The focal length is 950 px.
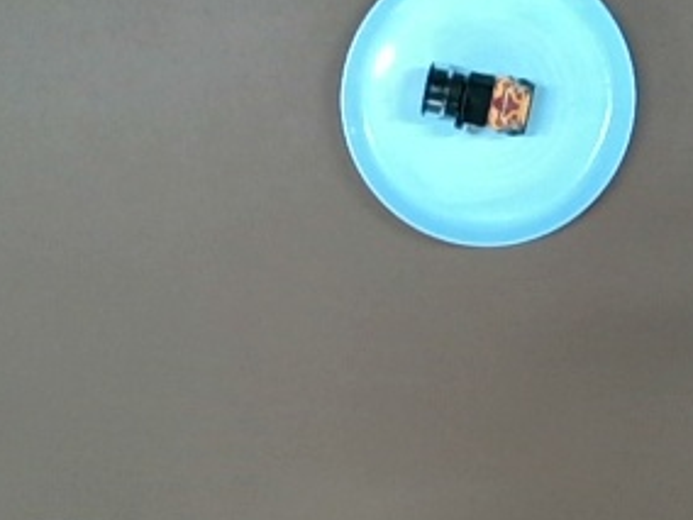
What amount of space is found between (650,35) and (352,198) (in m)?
0.22

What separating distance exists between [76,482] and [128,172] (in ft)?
0.73

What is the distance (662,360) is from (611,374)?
3.5 centimetres

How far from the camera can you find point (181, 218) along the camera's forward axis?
644mm

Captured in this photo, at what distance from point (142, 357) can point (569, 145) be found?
1.057ft

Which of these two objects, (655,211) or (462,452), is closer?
(655,211)

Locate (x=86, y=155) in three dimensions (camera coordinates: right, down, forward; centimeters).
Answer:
(-17.2, -7.1, 64.5)

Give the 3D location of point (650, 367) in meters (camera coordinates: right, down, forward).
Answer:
(0.204, 0.072, 0.621)

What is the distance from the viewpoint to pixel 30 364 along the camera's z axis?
0.68m

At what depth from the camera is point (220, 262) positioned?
2.120ft

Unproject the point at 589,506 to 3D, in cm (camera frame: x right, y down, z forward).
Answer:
(16.7, 16.9, 64.2)

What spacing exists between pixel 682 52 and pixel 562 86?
0.261 ft

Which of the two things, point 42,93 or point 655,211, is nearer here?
point 655,211

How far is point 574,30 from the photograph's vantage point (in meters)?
0.58

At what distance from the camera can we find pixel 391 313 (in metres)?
0.64

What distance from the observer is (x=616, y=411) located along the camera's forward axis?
2.062 feet

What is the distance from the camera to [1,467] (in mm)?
692

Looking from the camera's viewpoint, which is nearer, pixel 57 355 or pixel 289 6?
pixel 289 6

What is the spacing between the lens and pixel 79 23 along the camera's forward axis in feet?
2.07

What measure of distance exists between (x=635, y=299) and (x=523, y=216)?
0.10 meters

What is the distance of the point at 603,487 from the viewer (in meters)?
0.64
